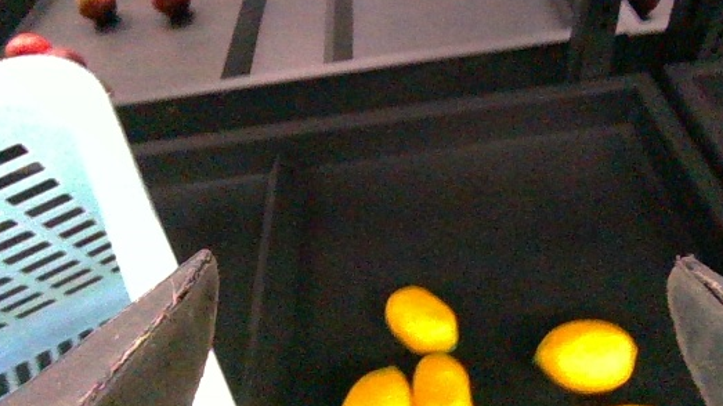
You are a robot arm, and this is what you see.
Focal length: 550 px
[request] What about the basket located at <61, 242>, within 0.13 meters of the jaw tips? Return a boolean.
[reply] False
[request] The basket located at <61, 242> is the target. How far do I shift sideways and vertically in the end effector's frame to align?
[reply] 0.205 meters to the left, then 0.135 meters down
